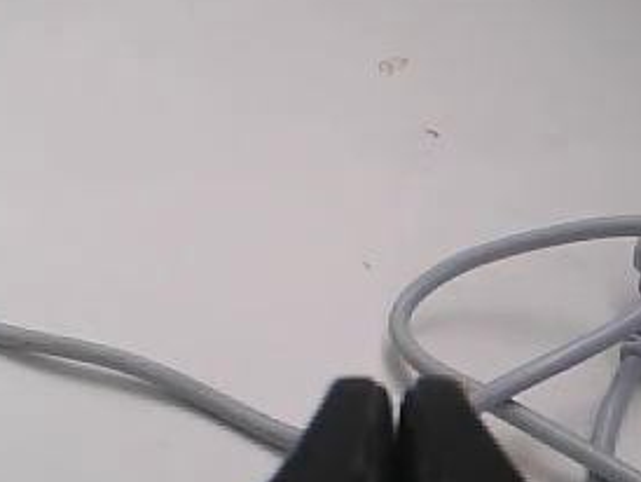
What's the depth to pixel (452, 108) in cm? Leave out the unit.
53
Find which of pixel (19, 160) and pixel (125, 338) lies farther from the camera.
pixel (19, 160)
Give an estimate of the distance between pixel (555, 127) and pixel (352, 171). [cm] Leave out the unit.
10
